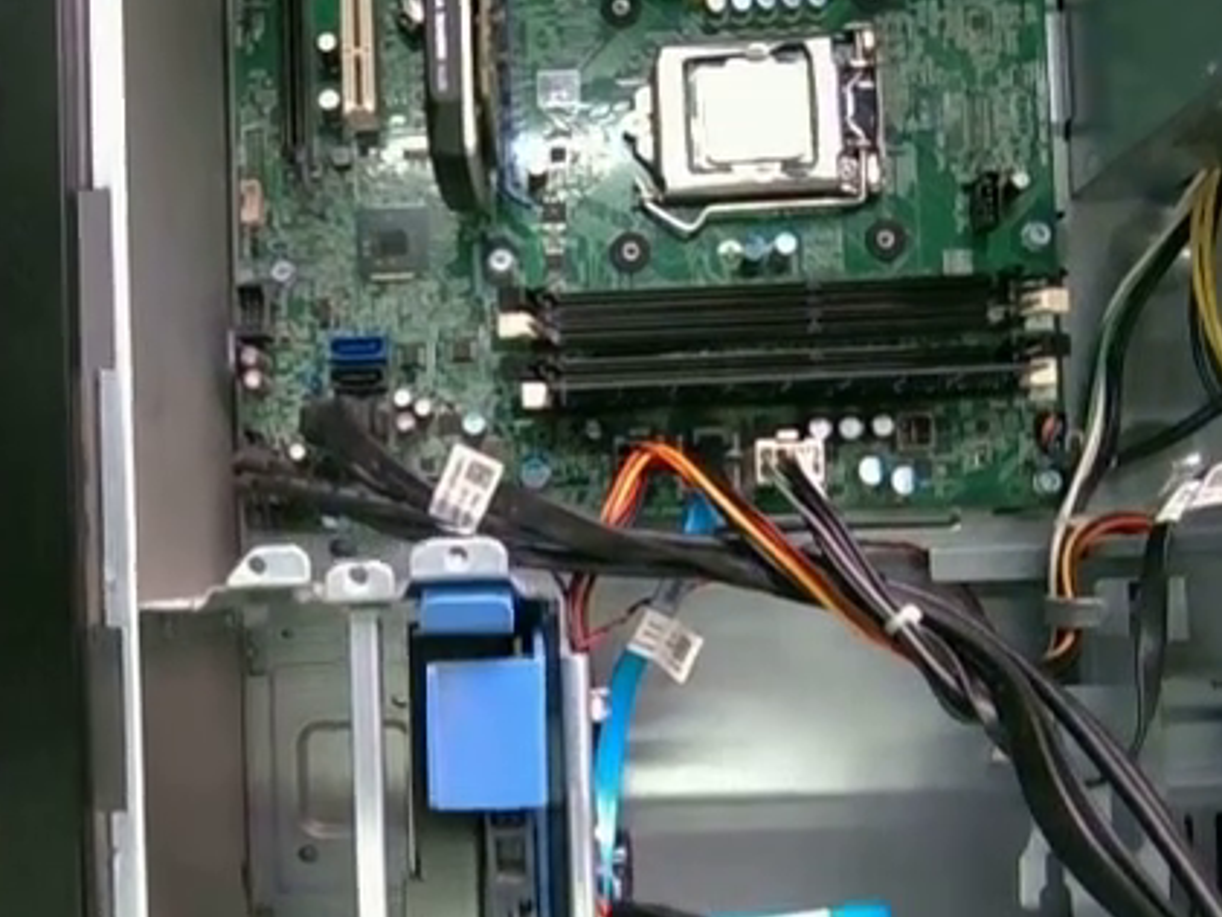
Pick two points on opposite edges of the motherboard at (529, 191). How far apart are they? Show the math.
Physical size: about 24.1 cm
Edges: (236, 191), (1055, 191)
Size in pixels = 1055 - 236 = 819 px
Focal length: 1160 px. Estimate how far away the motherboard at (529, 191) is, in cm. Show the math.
Distance from the camera = focal length * physical size / size in pixels = 1160 * 24.1 / 819 = 34.1 cm
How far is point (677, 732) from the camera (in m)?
0.357
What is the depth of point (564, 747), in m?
0.213
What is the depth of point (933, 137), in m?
0.336
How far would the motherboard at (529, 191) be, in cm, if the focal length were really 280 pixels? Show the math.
Distance from the camera = focal length * physical size / size in pixels = 280 * 24.1 / 819 = 8.2 cm
